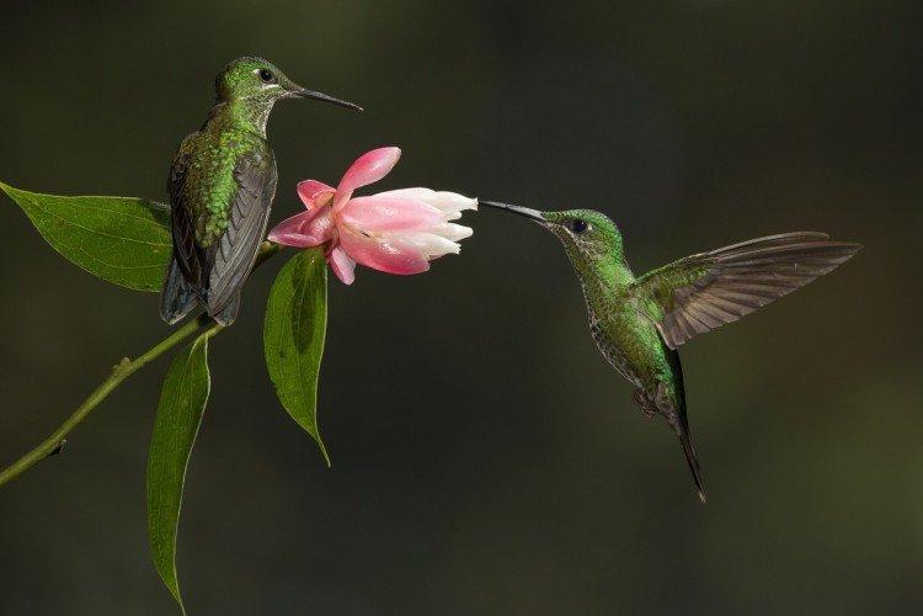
### How wide is the hovering hummingbird at (676,301), so I know how far to open the claw?
1: 40.9 cm
2: 25.1 cm
3: 15.4 cm
4: 9.5 cm
4

### Can I get the width of the pink flower?
1: 3.6 cm
2: 1.8 cm
1

### What's the real length of the green leaf at (298,338), longest dimension?
1: 14.6 cm
2: 6.6 cm
3: 21.7 cm
4: 9.8 cm
2

### Find the depth of the green leaf at (298,338).
1: 53.8 cm
2: 84.4 cm
1

### How long is the pink flower at its longest point?
1: 12.3 cm
2: 5.9 cm
2

